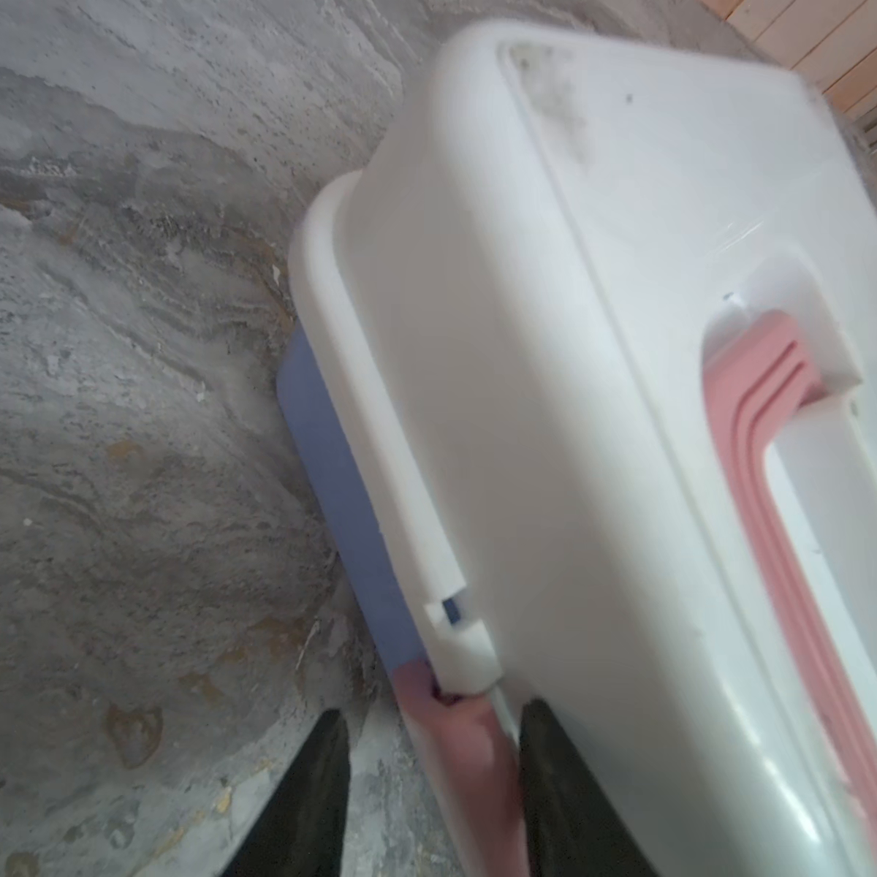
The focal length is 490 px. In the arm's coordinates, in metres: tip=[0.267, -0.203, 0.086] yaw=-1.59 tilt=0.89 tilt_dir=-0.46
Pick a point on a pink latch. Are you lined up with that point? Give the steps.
Pink latch: at (459, 737)
Going straight down, the gripper lands at: (428, 736)
Gap right in the picture ~ 0.005 m
Gap up in the picture ~ 0.000 m
Picture right, in the arm's axes = (cos(yaw), sin(yaw)) = (cos(-1.59), sin(-1.59)) = (-0.019, -1.000)
Picture up, in the arm's axes = (-sin(yaw), cos(yaw)) = (1.000, -0.019)
Move = gap right * picture right + gap up * picture up = 0.005 * (-0.019, -1.000) + 0.000 * (1.000, -0.019) = (0.000, -0.005) m
Goal = tip + move = (0.267, -0.203) + (0.000, -0.005) = (0.267, -0.208) m
Distance to move = sqrt(0.000**2 + (-0.005)**2) = 0.005 m
Lined up (within 0.02 m)? 0.005 < 0.02, so yes
